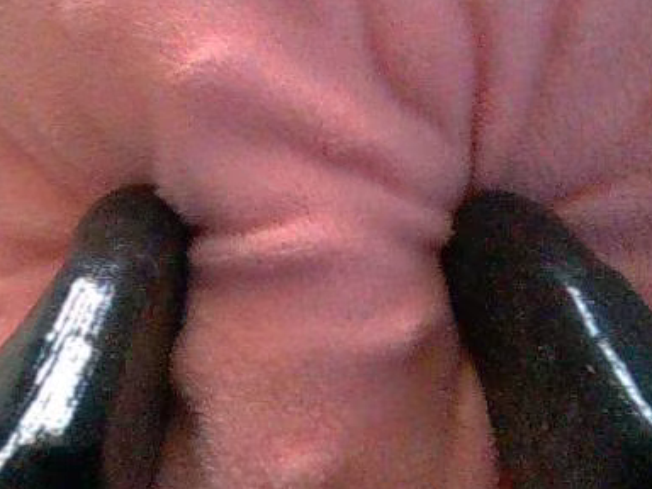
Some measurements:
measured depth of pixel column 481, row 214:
9.1 centimetres.
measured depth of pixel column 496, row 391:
8.4 centimetres.
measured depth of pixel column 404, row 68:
8.4 centimetres.
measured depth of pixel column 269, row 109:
7.7 centimetres.
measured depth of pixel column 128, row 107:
8.1 centimetres.
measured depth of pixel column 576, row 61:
9.0 centimetres.
